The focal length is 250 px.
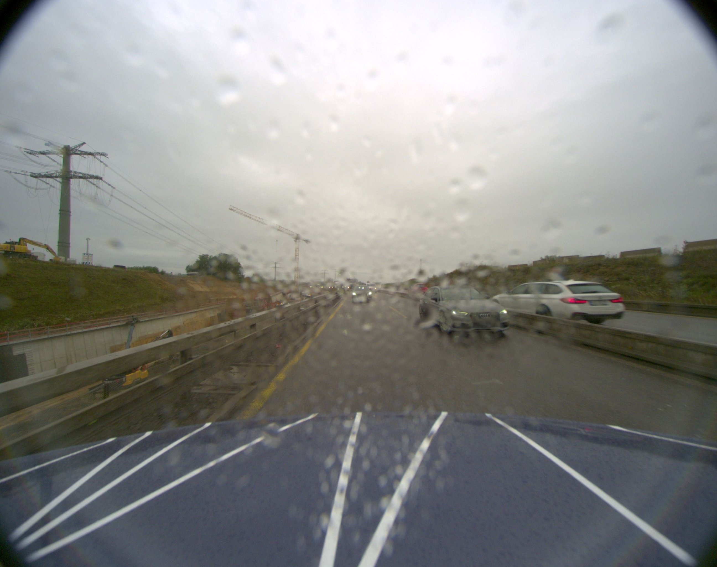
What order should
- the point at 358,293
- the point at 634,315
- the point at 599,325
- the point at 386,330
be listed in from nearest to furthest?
the point at 634,315 → the point at 599,325 → the point at 386,330 → the point at 358,293

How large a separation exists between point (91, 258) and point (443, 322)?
3176 inches

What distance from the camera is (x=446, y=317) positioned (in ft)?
25.0

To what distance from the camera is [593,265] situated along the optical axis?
22677 mm

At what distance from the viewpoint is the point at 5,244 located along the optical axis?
4358 centimetres

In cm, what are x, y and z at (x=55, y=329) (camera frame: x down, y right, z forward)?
(573, -4098, 3391)

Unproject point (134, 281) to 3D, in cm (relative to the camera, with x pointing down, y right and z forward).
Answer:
(-96, -4974, 5559)

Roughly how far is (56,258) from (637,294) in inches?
3103

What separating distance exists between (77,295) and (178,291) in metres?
23.1

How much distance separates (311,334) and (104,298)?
56.9 metres

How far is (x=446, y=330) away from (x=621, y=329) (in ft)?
13.1

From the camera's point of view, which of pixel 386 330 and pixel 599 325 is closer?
pixel 599 325

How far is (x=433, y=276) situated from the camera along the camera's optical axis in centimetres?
7014

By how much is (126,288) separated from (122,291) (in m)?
1.90

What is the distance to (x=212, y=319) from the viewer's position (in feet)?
213

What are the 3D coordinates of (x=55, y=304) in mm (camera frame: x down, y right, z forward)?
(2686, -45031, 37251)

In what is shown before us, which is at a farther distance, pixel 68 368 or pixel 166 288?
pixel 166 288

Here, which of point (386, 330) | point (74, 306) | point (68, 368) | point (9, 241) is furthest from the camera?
point (9, 241)

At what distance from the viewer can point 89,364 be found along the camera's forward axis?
34866mm

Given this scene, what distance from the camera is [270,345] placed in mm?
5280

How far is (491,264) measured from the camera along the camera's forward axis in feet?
154

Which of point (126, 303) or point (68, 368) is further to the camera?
point (126, 303)

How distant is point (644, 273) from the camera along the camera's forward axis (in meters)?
19.1
